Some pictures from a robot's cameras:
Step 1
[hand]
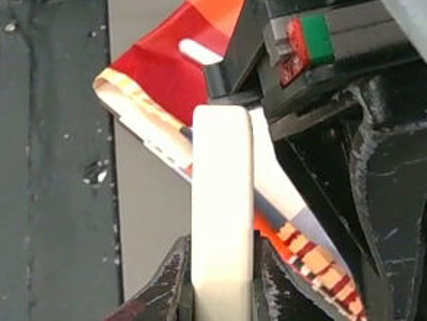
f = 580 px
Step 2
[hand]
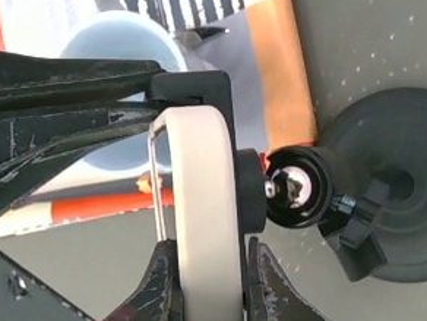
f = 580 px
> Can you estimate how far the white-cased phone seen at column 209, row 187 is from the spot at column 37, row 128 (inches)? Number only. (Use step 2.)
2.3
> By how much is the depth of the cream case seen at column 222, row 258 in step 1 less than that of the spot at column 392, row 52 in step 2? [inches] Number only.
9.2
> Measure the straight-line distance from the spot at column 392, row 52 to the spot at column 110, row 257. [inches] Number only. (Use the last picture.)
9.5
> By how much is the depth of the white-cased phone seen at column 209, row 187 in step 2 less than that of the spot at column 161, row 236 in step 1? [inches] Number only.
11.6
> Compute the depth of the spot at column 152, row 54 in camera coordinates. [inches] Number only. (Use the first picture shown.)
17.5
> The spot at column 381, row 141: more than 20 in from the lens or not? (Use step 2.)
no
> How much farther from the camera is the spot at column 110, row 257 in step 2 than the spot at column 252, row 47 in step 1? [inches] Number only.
11.4
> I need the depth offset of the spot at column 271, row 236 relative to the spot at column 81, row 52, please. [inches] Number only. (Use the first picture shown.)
-3.2
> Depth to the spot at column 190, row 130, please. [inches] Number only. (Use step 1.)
15.9
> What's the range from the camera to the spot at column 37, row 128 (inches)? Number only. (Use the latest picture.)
5.7
